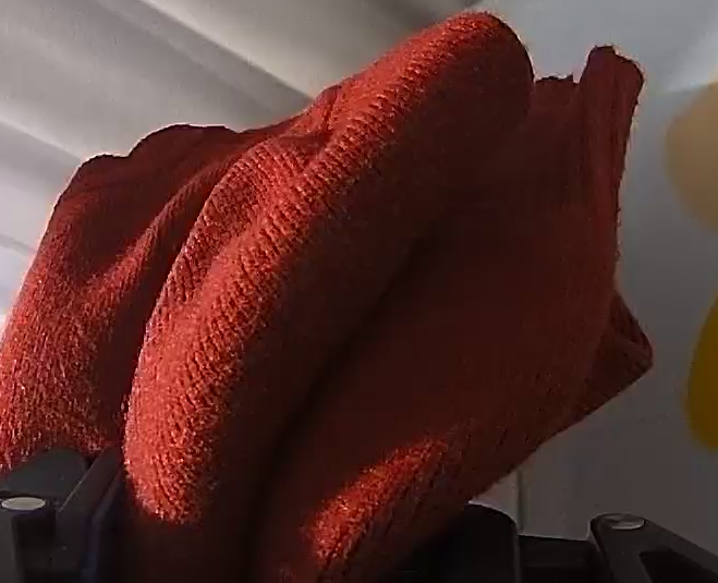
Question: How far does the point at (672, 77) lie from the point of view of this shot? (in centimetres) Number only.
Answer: 26.0

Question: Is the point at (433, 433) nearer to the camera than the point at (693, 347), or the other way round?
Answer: point at (433, 433)

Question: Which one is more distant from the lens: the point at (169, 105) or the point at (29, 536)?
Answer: point at (169, 105)

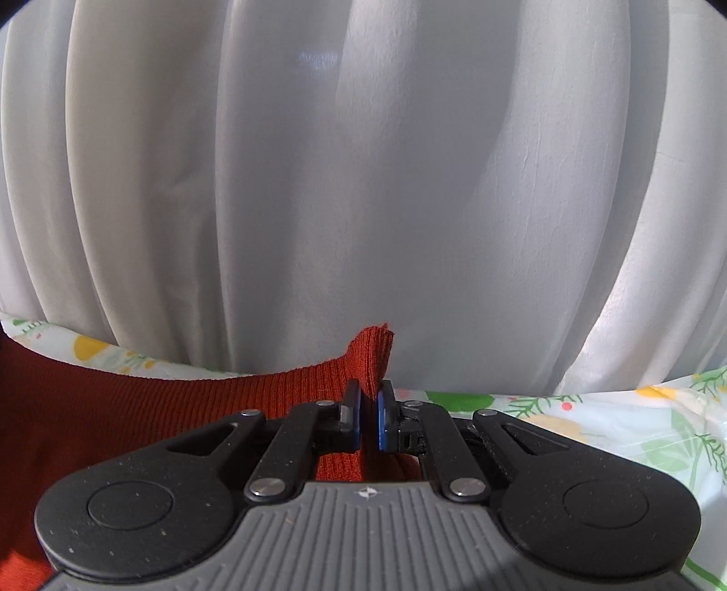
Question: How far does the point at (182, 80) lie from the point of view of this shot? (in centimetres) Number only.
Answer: 18.9

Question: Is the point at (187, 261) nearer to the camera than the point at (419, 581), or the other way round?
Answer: point at (419, 581)

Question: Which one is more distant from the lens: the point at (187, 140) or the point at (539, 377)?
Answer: point at (539, 377)

